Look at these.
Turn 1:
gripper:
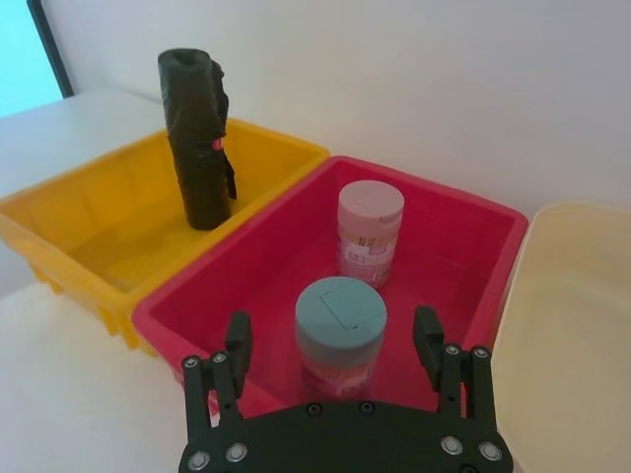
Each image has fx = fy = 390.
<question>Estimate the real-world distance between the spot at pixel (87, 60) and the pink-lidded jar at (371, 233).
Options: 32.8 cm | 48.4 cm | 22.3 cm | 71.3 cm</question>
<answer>71.3 cm</answer>
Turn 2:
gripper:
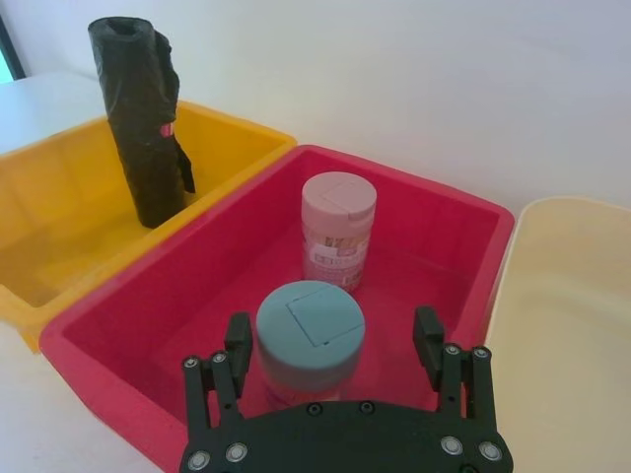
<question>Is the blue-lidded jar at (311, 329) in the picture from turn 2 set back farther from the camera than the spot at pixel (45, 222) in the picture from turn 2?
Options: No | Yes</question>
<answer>No</answer>
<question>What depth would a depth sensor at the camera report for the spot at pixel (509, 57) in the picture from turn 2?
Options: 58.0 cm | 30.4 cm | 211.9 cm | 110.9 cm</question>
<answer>30.4 cm</answer>
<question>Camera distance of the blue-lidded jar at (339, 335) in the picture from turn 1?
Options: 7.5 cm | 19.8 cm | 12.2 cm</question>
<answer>19.8 cm</answer>
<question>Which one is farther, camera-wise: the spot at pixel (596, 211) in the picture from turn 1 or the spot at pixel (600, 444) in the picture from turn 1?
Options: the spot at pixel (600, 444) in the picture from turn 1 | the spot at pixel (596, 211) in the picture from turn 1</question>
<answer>the spot at pixel (596, 211) in the picture from turn 1</answer>
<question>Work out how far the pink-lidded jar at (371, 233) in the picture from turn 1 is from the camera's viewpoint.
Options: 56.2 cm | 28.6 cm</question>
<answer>28.6 cm</answer>
